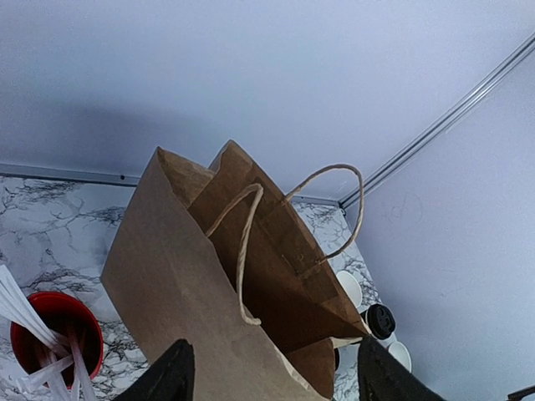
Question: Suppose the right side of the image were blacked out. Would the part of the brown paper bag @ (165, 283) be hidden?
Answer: No

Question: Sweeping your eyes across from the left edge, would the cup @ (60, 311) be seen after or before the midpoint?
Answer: Before

